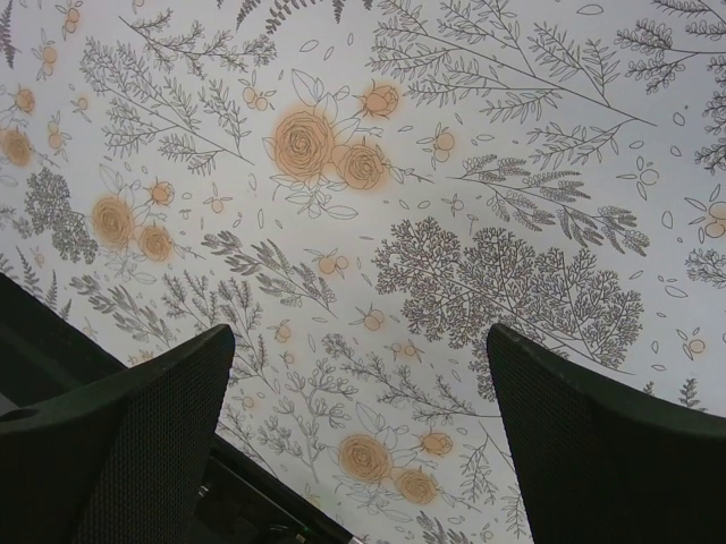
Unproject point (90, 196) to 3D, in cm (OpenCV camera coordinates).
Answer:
(-21.2, -6.2, 34.2)

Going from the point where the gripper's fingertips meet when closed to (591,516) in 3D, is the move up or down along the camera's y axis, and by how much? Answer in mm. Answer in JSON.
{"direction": "down", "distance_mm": 25}

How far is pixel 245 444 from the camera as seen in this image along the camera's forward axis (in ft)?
1.149

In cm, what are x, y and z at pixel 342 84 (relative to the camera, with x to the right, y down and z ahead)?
(-1.3, -11.4, 26.3)

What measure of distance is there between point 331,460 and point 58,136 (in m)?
0.323

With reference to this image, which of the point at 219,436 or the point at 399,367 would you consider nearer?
the point at 399,367

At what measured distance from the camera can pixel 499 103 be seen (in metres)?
0.239

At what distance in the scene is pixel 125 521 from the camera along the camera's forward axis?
8.3cm

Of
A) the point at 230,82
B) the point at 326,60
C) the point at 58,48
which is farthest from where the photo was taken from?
the point at 58,48

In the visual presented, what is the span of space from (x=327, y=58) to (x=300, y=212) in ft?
0.309

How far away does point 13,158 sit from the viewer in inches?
14.11

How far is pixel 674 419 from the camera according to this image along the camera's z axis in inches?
2.80

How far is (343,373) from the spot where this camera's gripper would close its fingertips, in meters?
0.166

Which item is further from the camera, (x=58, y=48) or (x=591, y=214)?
(x=58, y=48)

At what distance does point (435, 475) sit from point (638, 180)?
0.725 feet

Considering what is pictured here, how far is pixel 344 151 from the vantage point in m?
0.272

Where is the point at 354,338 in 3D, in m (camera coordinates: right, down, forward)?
(-0.006, 0.041, 0.299)

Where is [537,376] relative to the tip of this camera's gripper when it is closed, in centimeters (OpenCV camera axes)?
(4.3, 0.5, -4.2)

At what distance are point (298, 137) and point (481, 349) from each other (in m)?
0.174

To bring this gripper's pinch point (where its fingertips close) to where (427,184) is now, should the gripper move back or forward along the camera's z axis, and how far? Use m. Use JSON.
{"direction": "forward", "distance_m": 0.112}

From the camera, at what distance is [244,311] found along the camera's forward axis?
32.1cm

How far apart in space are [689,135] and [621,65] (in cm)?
4.8

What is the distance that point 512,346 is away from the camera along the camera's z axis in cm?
12.6

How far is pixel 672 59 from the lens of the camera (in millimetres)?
211

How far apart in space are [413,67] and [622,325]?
0.608ft

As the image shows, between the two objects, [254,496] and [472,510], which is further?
[254,496]

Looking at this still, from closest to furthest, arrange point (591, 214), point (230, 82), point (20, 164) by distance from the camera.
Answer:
1. point (591, 214)
2. point (230, 82)
3. point (20, 164)
